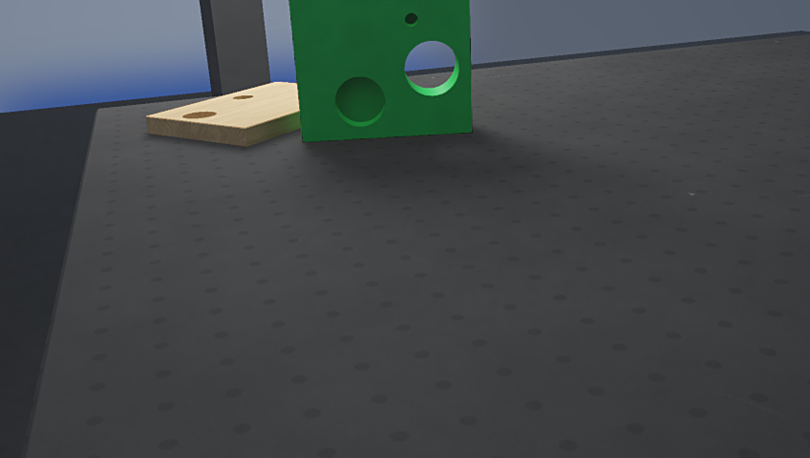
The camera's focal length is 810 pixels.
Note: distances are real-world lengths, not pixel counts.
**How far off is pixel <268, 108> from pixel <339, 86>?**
7.3 centimetres

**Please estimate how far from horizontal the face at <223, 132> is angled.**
90°

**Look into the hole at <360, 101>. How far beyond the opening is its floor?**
1.1 centimetres

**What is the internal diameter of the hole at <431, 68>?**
3.1 centimetres

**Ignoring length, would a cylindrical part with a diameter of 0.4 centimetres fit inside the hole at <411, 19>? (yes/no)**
Yes

